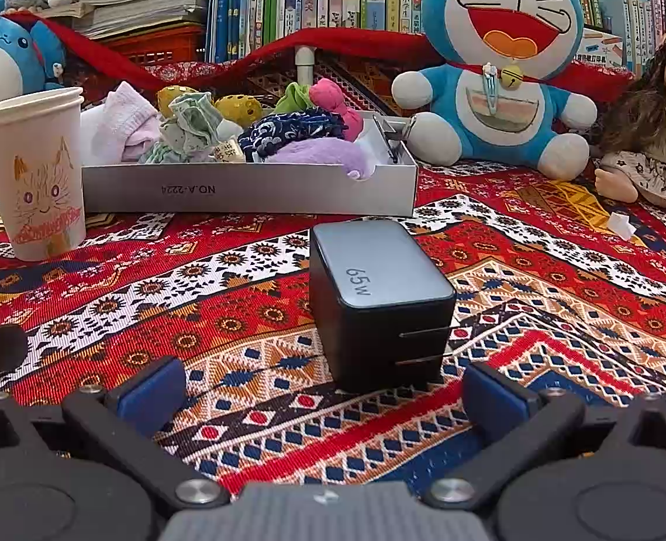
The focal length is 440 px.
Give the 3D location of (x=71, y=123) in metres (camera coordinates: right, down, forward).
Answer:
(-0.152, -0.085, 0.211)

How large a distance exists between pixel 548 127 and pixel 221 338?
391mm

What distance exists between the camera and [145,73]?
48.5 cm

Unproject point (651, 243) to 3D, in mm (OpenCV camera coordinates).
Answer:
(246, -19, 271)

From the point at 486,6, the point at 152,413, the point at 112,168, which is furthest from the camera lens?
the point at 486,6

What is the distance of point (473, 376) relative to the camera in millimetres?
127

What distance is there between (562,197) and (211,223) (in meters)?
0.29

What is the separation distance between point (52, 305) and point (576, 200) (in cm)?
40.0

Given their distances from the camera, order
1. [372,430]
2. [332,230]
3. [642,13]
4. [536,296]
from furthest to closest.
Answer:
[642,13] > [536,296] > [332,230] > [372,430]

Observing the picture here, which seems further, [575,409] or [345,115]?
[345,115]

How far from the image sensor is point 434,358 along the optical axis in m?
0.15

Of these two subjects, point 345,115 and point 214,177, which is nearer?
point 214,177

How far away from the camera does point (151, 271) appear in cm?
21.7

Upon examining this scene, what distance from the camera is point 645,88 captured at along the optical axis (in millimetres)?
365

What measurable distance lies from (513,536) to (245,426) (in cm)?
10.6

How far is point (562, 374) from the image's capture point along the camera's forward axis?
0.16 m

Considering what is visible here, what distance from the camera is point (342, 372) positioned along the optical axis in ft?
0.49

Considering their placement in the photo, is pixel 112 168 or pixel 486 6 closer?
pixel 112 168

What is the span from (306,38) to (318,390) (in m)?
0.47

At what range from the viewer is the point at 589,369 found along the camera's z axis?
15.9cm

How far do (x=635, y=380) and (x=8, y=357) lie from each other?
0.26 metres

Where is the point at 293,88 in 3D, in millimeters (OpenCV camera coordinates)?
(-35, -164, 368)

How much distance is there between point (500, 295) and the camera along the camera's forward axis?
206mm
